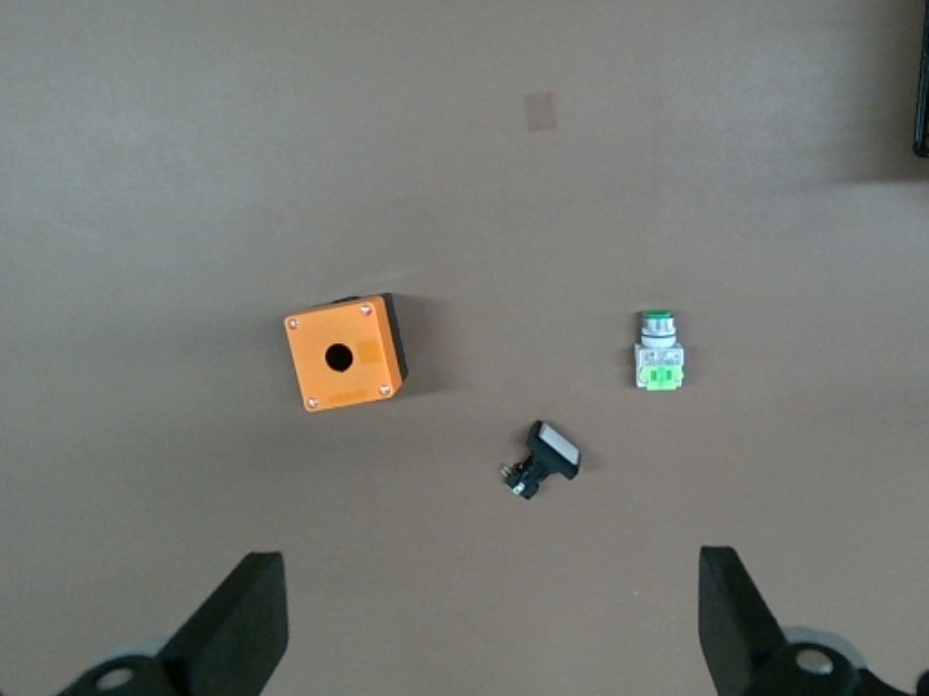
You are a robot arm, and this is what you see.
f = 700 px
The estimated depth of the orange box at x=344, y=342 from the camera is fifty-four centimetres.
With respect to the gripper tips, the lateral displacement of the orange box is fourteen centimetres to the left.
